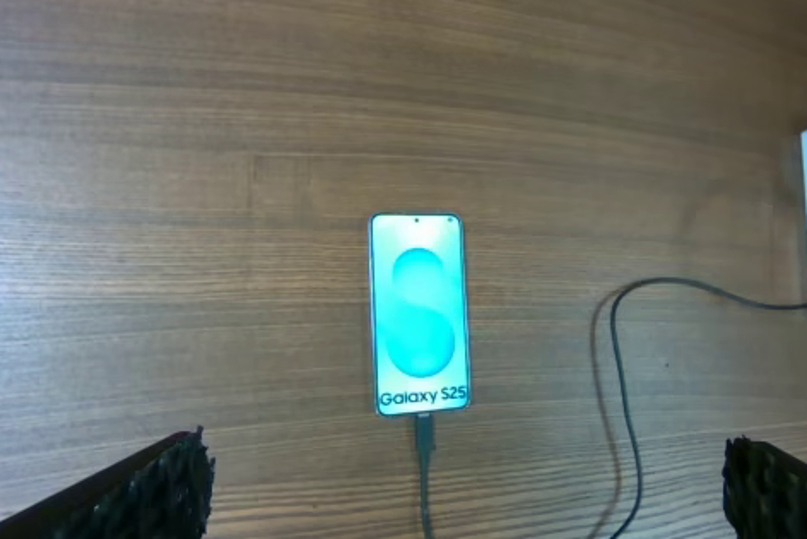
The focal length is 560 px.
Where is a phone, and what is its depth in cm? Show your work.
Location: (418, 245)
Edges: (414, 214), (423, 411)
Size in the image = √((423 − 414)² + (411 − 214)²) = 197 px
Real size ≈ 14.4 cm
Distance from the camera = focal length × real size / size in the image = 560 × 14.4 / 197 = 40.9 cm
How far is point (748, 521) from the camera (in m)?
0.094
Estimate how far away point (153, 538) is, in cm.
8.2
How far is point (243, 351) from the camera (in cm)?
37.1
